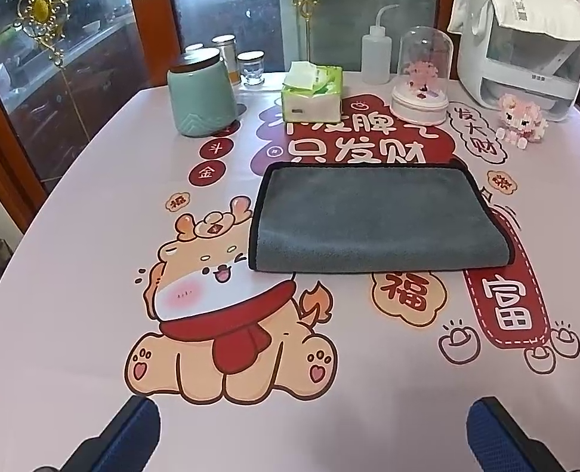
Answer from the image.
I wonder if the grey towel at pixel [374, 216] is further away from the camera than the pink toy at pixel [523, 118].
No
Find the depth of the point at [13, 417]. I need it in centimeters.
It's 28.9 cm away.
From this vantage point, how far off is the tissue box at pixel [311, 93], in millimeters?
It's 581 mm away.
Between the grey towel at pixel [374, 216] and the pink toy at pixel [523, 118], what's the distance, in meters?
Somewhere around 0.373 m.
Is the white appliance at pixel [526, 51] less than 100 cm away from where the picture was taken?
Yes
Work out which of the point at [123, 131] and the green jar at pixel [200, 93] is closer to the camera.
Going with the green jar at pixel [200, 93].
